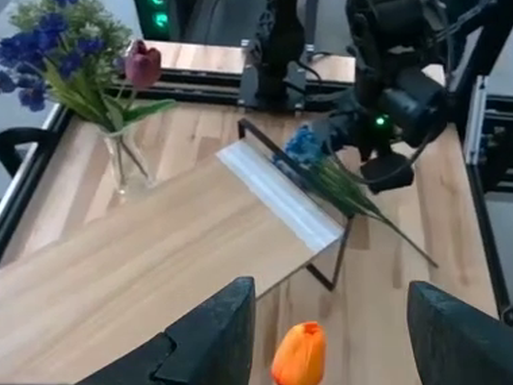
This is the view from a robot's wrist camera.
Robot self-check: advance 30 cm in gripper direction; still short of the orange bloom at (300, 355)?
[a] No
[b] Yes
[a] No
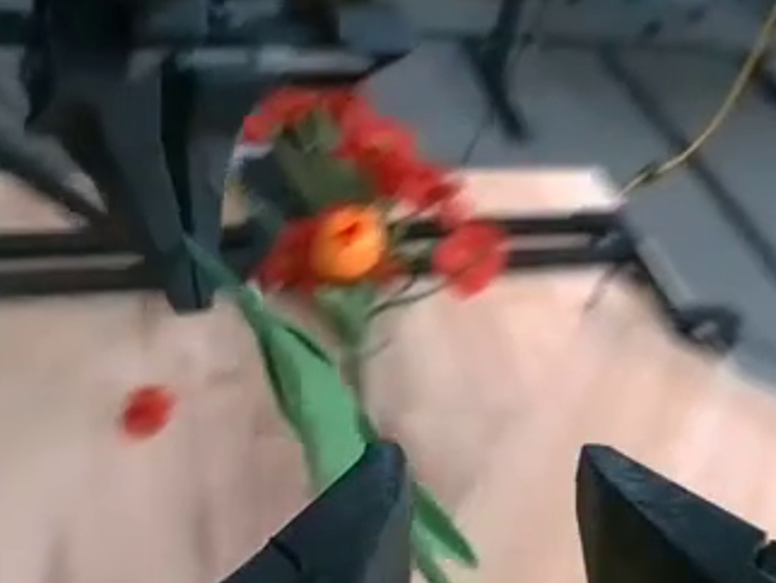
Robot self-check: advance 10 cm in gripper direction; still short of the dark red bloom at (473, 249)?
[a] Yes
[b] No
[a] Yes
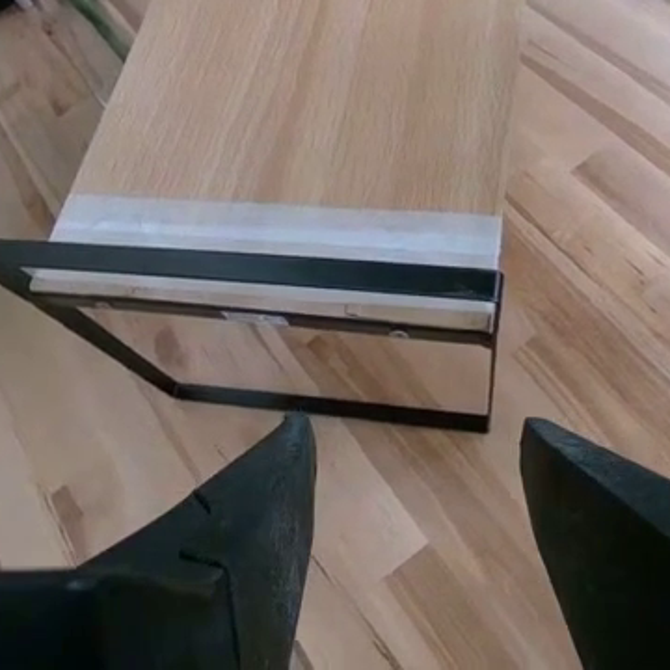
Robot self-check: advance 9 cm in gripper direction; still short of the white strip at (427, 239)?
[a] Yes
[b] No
[a] Yes
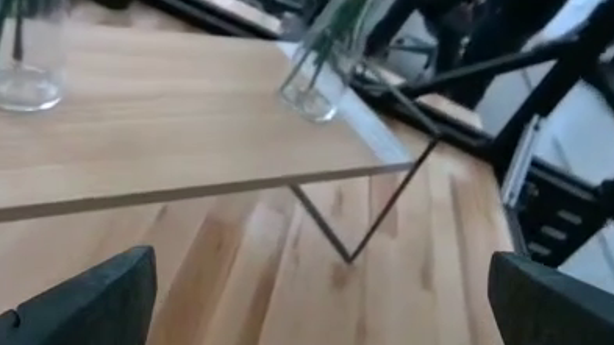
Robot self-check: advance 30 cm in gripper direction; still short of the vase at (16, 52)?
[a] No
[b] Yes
[a] No
